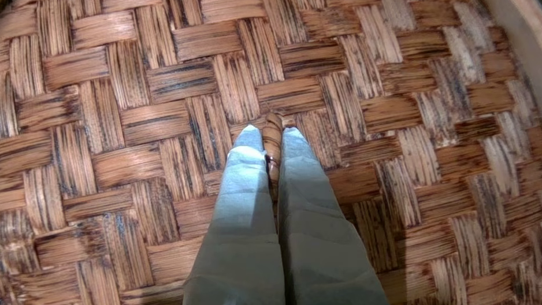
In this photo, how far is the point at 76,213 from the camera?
0.446ft

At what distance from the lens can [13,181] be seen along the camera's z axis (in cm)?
13.5

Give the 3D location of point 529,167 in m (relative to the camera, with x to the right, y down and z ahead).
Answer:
(0.100, 0.006, 0.154)

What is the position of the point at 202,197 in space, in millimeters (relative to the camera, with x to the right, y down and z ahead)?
(-26, 17, 140)

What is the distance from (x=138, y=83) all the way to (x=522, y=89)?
0.504ft

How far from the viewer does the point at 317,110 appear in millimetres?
151

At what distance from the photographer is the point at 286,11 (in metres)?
0.158

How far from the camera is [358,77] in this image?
15.5cm

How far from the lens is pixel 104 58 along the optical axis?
0.479 feet

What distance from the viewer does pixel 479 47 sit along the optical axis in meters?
0.162

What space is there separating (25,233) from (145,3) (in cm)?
10.3

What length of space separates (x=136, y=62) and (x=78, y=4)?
1.41 inches

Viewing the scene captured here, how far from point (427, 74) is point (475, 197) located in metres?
0.052

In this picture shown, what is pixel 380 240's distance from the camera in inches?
5.71

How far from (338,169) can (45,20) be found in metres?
0.133

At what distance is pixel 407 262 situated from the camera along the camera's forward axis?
145mm

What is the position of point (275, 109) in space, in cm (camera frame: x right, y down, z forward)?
(0.1, -1.7, 15.0)

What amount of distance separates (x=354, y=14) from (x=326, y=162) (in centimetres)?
6.4
